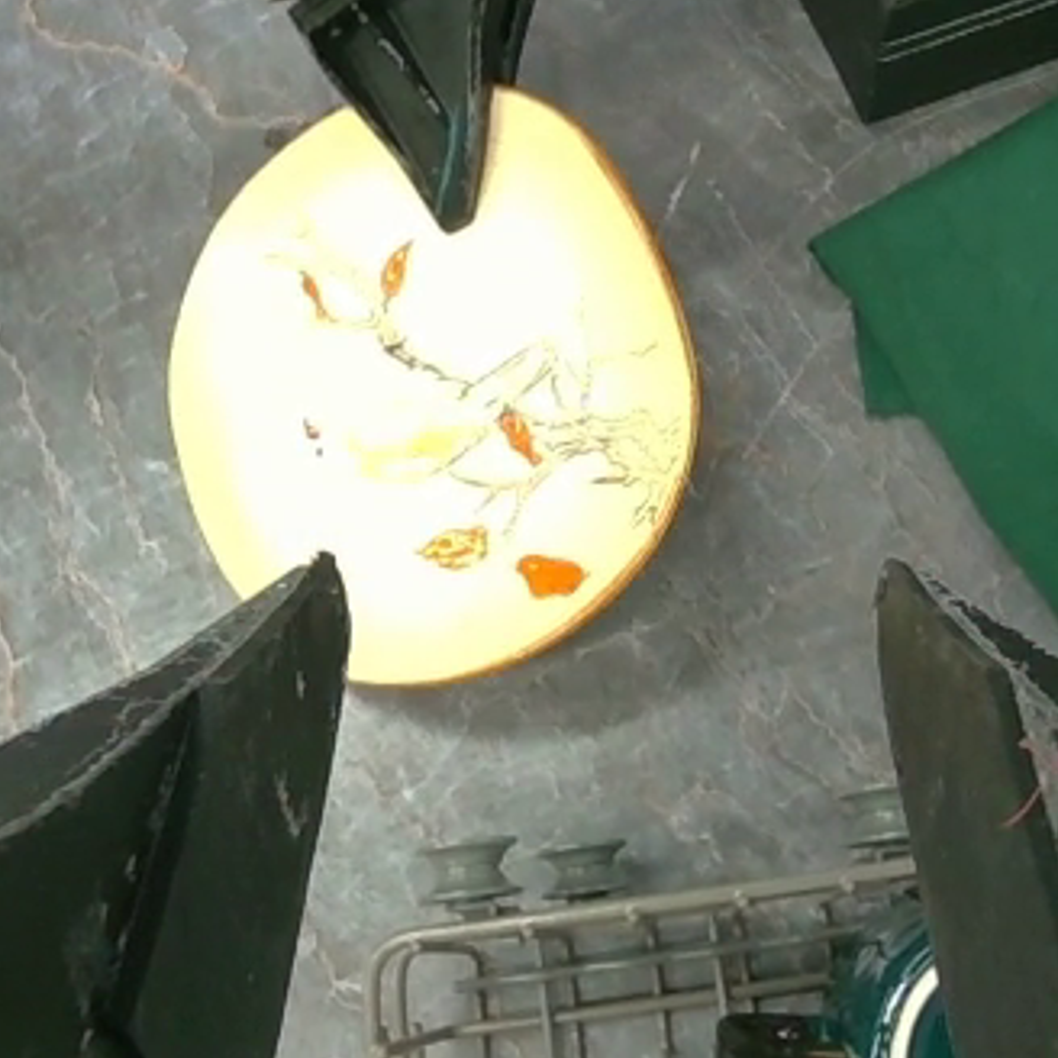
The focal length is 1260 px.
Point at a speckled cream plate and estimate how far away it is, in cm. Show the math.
Location: (456, 411)
Edges: (338, 113), (520, 660)
Apparent size = √((520 − 338)² + (660 − 113)²) = 576 px
Actual size ≈ 19.7 cm
Distance from the camera = focal length × actual size ÷ apparent size = 1260 × 19.7 ÷ 576 = 43.1 cm
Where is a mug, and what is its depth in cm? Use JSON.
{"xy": [878, 1053], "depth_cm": 32.0}
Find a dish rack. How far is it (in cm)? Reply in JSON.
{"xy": [543, 1030], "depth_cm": 40.6}
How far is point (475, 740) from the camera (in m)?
0.449
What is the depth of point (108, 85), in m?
0.568
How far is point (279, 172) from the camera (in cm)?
44.6
